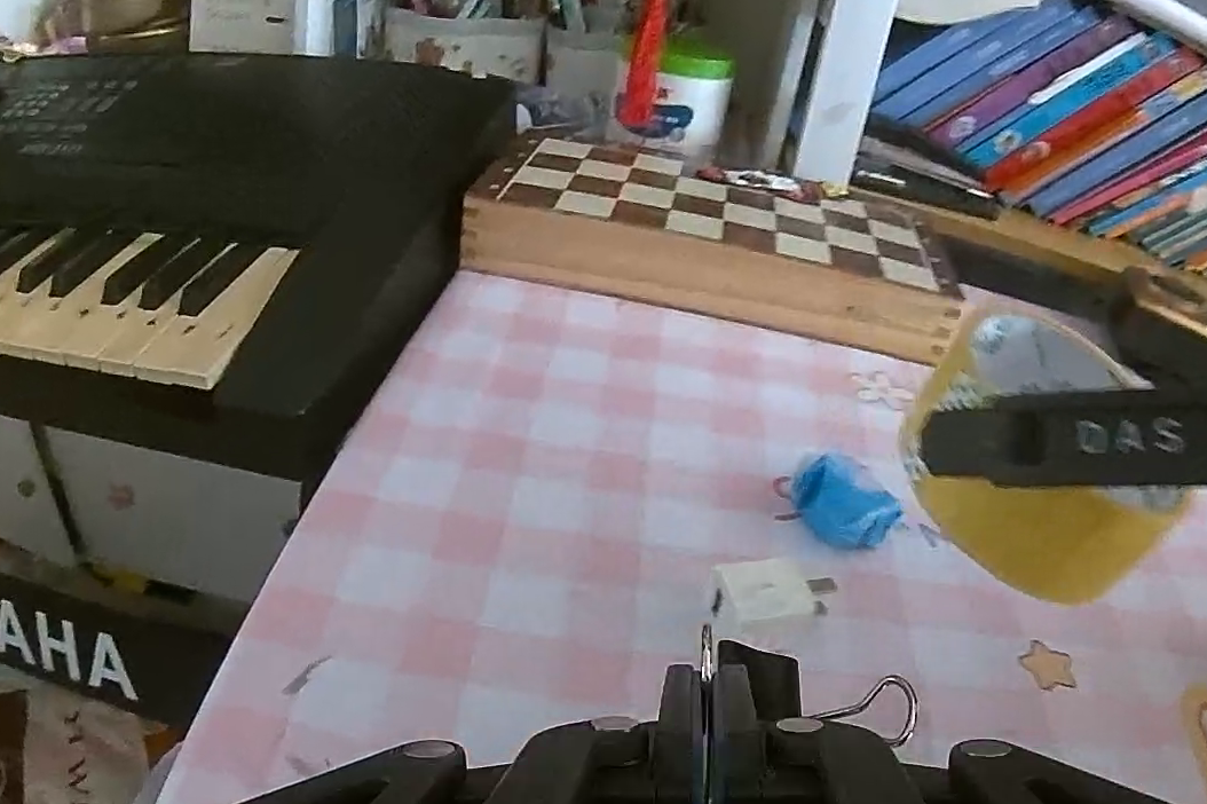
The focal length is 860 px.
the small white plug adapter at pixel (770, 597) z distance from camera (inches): 11.2
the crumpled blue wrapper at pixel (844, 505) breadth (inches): 1.8
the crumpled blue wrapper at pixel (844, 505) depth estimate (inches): 13.4
